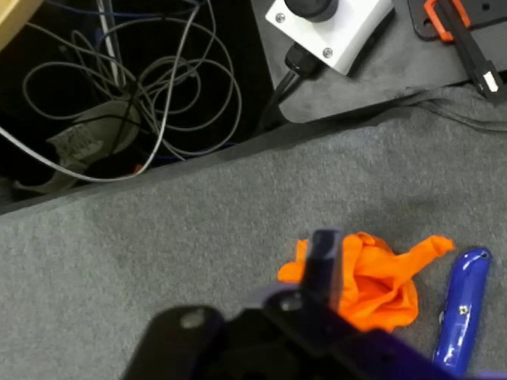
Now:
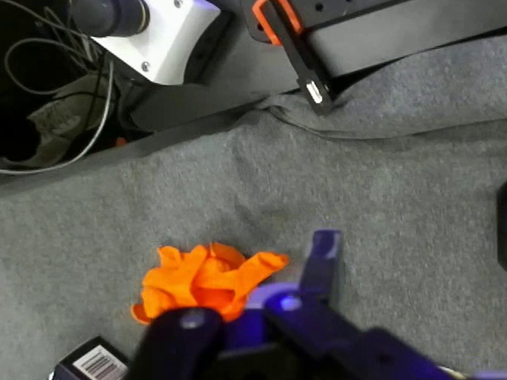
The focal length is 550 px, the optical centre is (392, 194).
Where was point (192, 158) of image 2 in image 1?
[340, 150]
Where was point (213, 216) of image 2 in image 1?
[356, 209]
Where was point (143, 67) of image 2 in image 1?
[324, 54]
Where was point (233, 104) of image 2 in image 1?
[385, 98]
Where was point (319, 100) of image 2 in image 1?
[494, 89]
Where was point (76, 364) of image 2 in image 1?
hidden
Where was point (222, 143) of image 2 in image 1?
[373, 135]
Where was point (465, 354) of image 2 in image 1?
out of view
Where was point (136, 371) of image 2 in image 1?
on the gripper
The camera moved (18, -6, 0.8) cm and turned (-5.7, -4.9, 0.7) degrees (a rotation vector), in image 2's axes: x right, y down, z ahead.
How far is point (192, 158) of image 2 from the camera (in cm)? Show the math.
Same point in image 1: (340, 150)
Lens distortion: small
With the camera's turn undone = (340, 150) rotated by (5.7, 4.9, -0.7) degrees = (386, 95)
Parallax in x = 386 − 192 = 194 px
Pixels from centre = 386 − 392 = -6 px
Depth = (focal length × move right − pixels from centre × move ahead) / parallax = (550 × 18 − (-6) × 0.8) / 194 = (9900 − (-4.8)) / 194 = 9904.8 / 194 = 51.1 cm
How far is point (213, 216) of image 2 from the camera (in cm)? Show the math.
Same point in image 1: (356, 209)
Lens distortion: small
With the camera's turn undone = (356, 209) rotated by (5.7, 4.9, -0.7) degrees = (403, 154)
Parallax in x = 403 − 213 = 190 px
Pixels from centre = 403 − 392 = 11 px
Depth = (focal length × move right − pixels from centre × move ahead) / parallax = (550 × 18 − 11 × 0.8) / 190 = (9900 − 8.8) / 190 = 9891.2 / 190 = 52.1 cm
